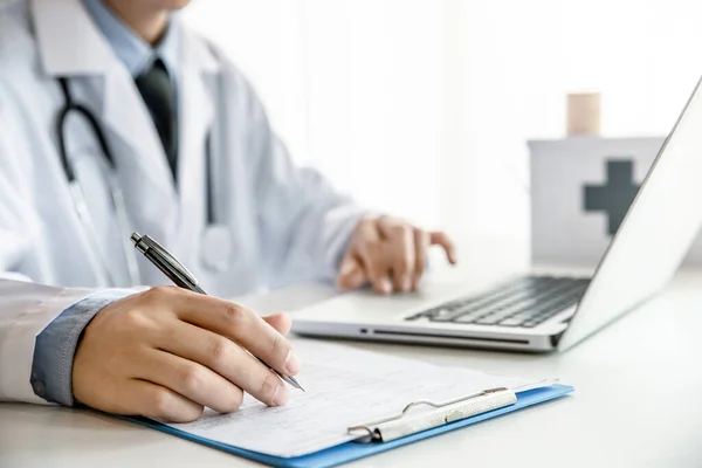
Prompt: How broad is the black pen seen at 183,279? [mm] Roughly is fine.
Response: 11

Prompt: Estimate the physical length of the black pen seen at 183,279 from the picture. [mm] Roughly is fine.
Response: 145

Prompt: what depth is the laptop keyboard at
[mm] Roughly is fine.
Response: 1134

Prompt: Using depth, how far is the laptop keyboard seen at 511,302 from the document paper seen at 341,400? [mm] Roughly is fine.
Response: 303

